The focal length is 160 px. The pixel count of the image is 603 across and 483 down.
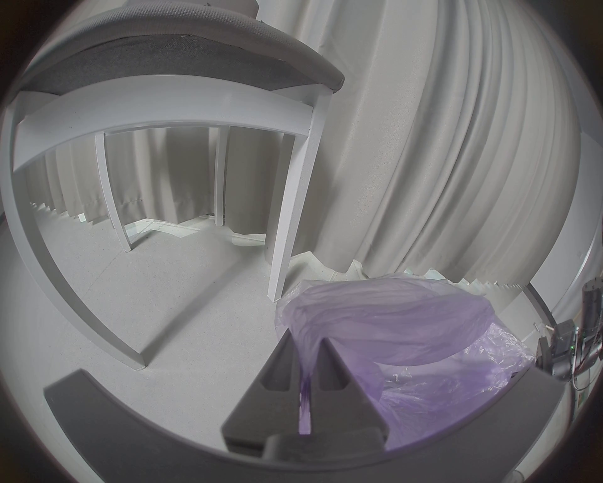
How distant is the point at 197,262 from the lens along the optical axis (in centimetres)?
42.9

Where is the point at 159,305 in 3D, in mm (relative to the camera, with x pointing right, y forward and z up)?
(-334, 290, -147)

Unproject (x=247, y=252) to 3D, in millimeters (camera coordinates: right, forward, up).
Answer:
(-177, 519, -31)

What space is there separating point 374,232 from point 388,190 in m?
0.14

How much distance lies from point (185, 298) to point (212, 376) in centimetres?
19.2

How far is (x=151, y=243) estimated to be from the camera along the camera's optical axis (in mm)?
422

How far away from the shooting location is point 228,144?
0.43m

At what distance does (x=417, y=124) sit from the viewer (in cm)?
31.4

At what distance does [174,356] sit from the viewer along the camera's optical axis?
22.3 centimetres

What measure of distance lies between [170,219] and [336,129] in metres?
0.59

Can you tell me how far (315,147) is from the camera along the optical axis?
0.21 metres

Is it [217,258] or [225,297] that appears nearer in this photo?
[225,297]

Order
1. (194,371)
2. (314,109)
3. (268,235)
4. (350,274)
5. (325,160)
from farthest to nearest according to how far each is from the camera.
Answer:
(350,274)
(268,235)
(325,160)
(194,371)
(314,109)

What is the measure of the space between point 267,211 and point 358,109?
38.6cm

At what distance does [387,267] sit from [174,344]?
59.8cm

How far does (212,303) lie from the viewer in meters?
0.34

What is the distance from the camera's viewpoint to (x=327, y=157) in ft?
1.20

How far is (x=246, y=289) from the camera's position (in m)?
0.40

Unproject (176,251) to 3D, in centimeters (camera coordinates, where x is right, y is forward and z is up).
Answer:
(-39.4, 43.4, -2.8)

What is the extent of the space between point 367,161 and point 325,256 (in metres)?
0.29

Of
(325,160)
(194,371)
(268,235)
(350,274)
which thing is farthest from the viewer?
(350,274)

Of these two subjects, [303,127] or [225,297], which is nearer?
[303,127]

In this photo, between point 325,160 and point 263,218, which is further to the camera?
point 263,218
